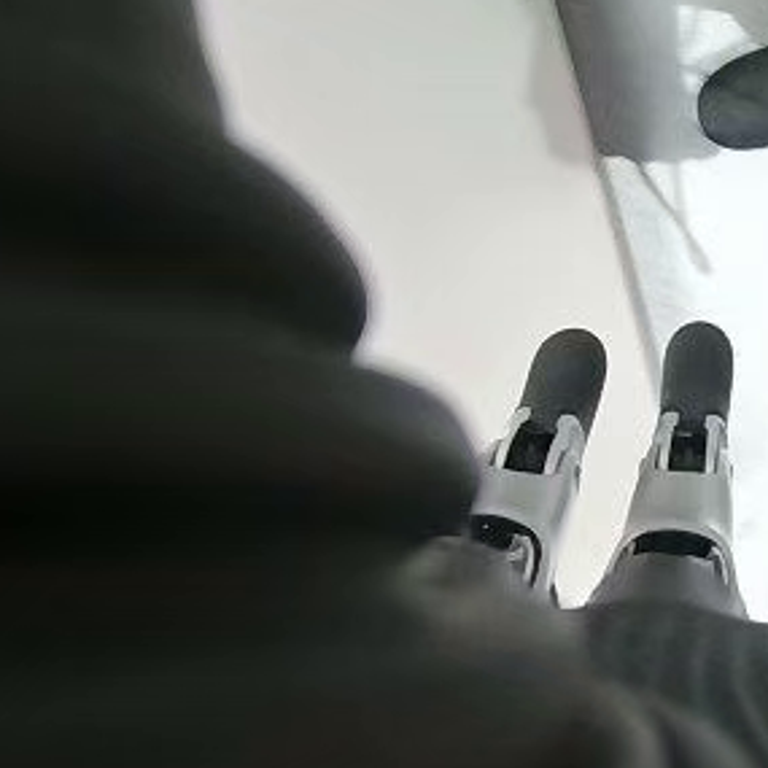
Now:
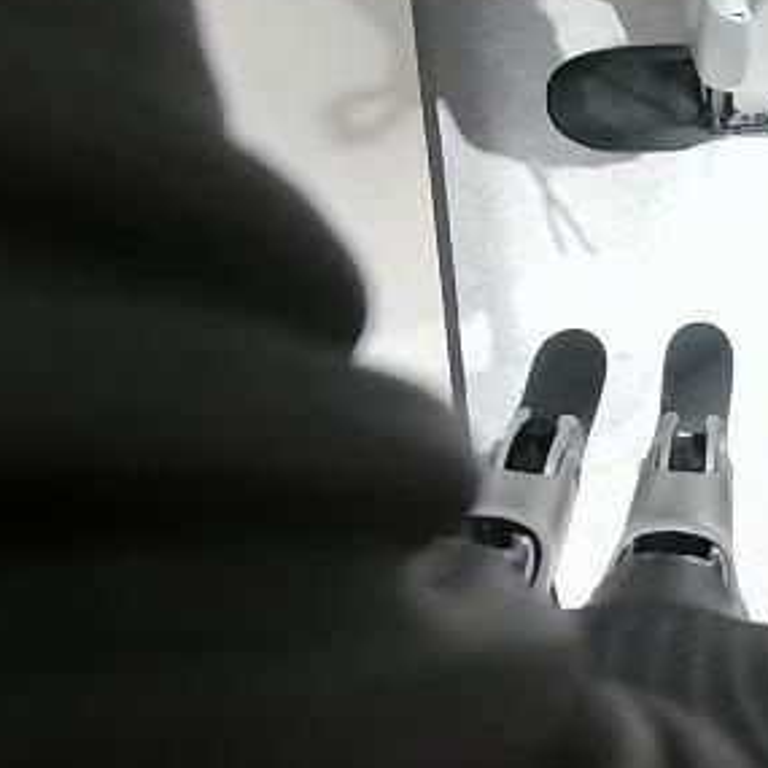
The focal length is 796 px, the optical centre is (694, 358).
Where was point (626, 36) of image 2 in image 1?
[762, 37]
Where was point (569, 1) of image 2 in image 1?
[704, 19]
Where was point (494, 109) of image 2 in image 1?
[647, 133]
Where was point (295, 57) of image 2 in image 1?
[495, 145]
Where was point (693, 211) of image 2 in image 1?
out of view
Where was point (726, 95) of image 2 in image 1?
out of view
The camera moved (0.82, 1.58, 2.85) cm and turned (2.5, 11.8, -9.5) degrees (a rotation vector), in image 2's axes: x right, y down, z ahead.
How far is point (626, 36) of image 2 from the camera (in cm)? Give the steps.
Same point in image 1: (762, 37)
Lens distortion: small
Corrected for the turn = (762, 37) rotated by (-2.5, -11.8, 9.5) degrees = (647, 79)
Shift in y = 79 - 36 = 43 px
Pixels from centre = 79 - 358 = -279 px
Depth = (focal length × move down - pixels from centre × move ahead) / shift = (796 × 1.58 - (-279) × 2.85) / 43 = (1257.68 - (-795.15)) / 43 = 2052.83 / 43 = 47.7 cm
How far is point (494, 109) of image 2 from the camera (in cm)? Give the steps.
Same point in image 1: (647, 133)
Lens distortion: small
Corrected for the turn = (647, 133) rotated by (-2.5, -11.8, 9.5) degrees = (517, 146)
Shift in y = 146 - 109 = 37 px
Pixels from centre = 146 - 358 = -212 px
Depth = (focal length × move down - pixels from centre × move ahead) / shift = (796 × 1.58 - (-212) × 2.85) / 37 = (1257.68 - (-604.2)) / 37 = 1861.88 / 37 = 50.3 cm
